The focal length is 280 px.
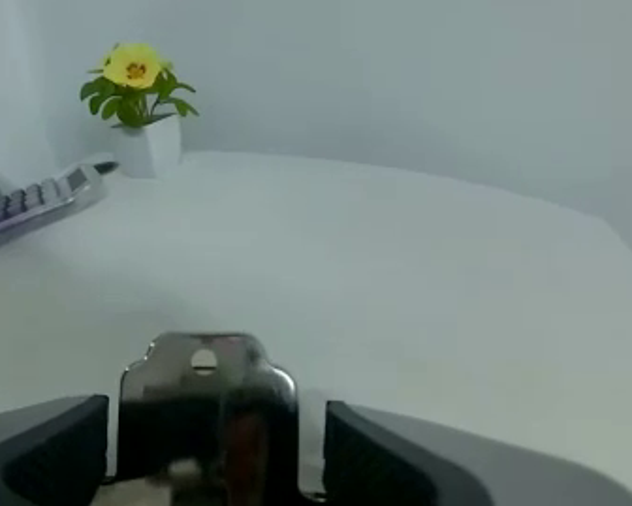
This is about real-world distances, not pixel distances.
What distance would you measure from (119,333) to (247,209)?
15.4cm

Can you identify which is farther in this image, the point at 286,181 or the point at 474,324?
the point at 286,181

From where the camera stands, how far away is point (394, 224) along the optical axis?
24.9 cm

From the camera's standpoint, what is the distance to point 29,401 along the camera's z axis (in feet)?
0.264

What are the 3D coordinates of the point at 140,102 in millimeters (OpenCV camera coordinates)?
(-172, -163, 236)

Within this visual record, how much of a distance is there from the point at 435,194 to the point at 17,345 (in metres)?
0.381

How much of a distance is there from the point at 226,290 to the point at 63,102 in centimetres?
76.3

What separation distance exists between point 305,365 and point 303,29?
0.443m

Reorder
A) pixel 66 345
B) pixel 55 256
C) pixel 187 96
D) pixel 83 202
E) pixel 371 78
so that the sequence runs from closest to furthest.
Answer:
1. pixel 66 345
2. pixel 55 256
3. pixel 83 202
4. pixel 371 78
5. pixel 187 96

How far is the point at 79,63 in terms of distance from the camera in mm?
416

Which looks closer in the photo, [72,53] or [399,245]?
[399,245]

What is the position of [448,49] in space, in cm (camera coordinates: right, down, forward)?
(19.5, -26.7, 34.7)

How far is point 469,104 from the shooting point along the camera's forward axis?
0.382 meters

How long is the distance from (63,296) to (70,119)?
2.277 feet

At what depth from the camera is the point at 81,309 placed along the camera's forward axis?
130 millimetres

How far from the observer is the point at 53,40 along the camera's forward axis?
1.250 feet

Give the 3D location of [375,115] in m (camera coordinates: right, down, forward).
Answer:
(0.096, -0.204, 0.421)

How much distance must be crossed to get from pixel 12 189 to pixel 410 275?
914 mm

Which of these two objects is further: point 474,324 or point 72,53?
point 72,53

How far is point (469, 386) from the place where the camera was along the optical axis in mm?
135

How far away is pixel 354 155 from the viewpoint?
46.2 cm

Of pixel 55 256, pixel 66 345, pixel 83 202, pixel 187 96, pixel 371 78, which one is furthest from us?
pixel 187 96

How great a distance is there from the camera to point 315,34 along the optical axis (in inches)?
14.40
